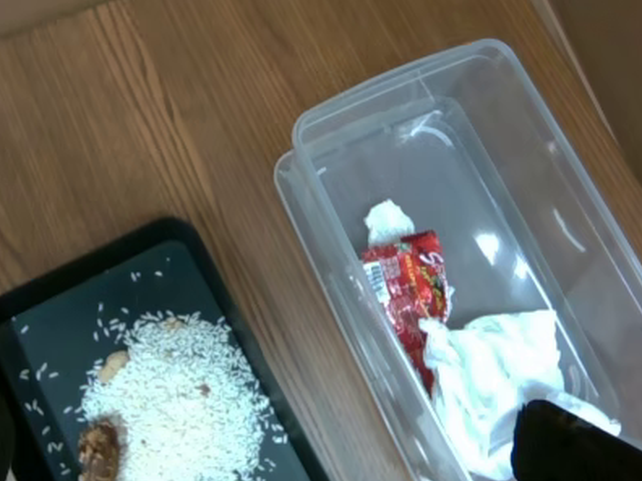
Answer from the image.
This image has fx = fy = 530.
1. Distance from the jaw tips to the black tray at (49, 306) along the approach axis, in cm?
Estimated 26.8 centimeters.
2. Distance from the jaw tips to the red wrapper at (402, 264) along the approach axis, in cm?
Estimated 28.6 centimeters.
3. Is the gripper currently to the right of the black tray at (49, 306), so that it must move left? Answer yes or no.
yes
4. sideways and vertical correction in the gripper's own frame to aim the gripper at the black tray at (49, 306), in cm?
It's 16.7 centimeters to the left and 15.6 centimeters down in the gripper's frame.
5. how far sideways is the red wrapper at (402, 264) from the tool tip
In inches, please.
4.2 inches to the right or so.
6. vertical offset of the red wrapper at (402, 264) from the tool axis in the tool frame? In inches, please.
It's 5.1 inches down.
